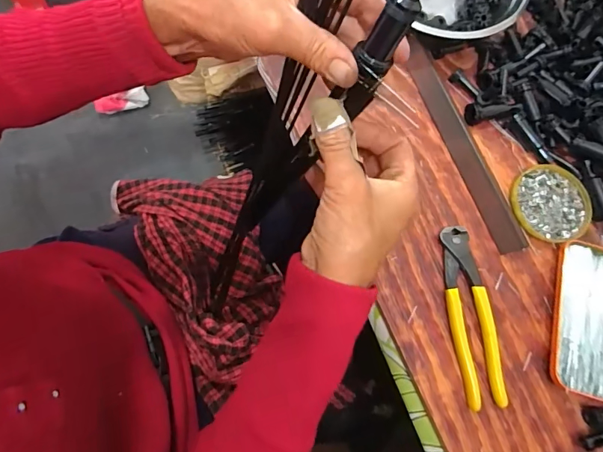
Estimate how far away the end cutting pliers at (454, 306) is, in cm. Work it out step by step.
Edge pixels: (444, 227), (480, 410)
Real size across the line of sight ≈ 18.2 cm
Size in pixels = sqrt((480 - 444)^2 + (410 - 227)^2) = 187 px
Focal length ≈ 430 px
Depth = focal length * real size / size in pixels = 430 * 18.2 / 187 = 41.9 cm
